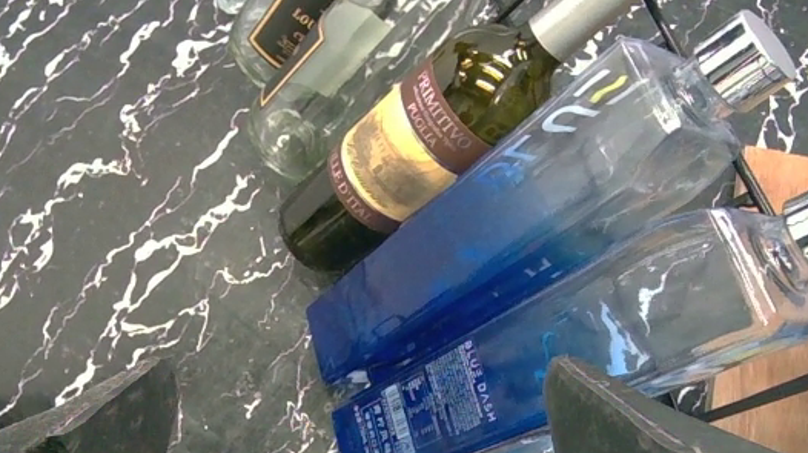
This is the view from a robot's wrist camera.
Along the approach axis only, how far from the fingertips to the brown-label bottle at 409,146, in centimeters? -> Approx. 23 cm.
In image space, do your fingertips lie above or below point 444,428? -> Above.
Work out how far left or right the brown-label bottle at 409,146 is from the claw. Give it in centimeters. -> 3 cm to the right.
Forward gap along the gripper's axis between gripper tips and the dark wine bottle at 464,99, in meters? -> Approx. 0.23 m.
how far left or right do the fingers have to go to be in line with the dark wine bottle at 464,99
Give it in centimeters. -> 6 cm to the right.
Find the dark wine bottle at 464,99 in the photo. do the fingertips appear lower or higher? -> Lower.
